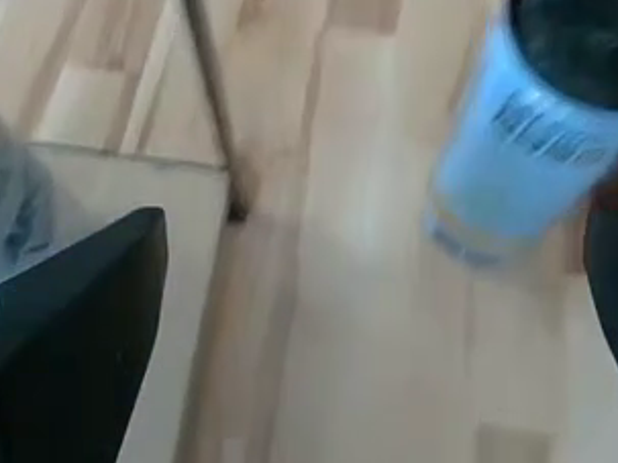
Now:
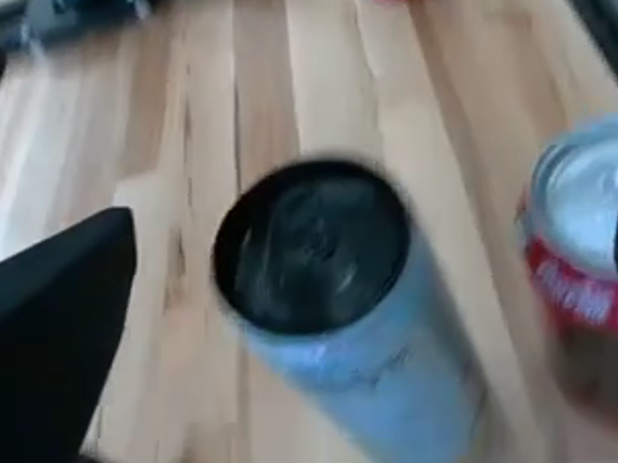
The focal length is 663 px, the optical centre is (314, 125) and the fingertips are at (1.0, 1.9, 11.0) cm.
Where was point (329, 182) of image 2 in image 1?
out of view
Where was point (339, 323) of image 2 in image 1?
[590, 102]
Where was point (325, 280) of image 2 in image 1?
[594, 64]
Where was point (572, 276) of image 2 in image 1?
out of view
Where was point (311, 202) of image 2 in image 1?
out of view
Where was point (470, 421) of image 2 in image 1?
[550, 222]
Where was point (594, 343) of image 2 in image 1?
out of view
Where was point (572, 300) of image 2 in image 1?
out of view
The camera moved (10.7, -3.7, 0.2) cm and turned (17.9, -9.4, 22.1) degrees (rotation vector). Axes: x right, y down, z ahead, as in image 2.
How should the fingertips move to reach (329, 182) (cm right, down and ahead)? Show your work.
Match in image 1: out of view, so can't triangulate
Depth ≈ 18.1 cm
Right of the camera = (x − centre x) × depth ÷ focal length = (329 − 314) × 18.1 ÷ 663 = 0.4 cm
Down from the camera = (y − centre y) × depth ÷ focal length = (182 − 125) × 18.1 ÷ 663 = 1.6 cm
Offset = (right, down, depth) − fingertips = (0.4, 1.6, 18.1) − (1.0, 1.9, 11.0) = (-0.6, -0.3, 7.1) cm
Between the fingers? no
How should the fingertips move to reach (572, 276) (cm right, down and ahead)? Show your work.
Match in image 1: out of view, so can't triangulate
Depth ≈ 18.4 cm
Right of the camera = (x − centre x) × depth ÷ focal length = (572 − 314) × 18.4 ÷ 663 = 7.2 cm
Down from the camera = (y − centre y) × depth ÷ focal length = (276 − 125) × 18.4 ÷ 663 = 4.2 cm
Offset = (right, down, depth) − fingertips = (7.2, 4.2, 18.4) − (1.0, 1.9, 11.0) = (6.2, 2.3, 7.4) cm
Between the fingers? no
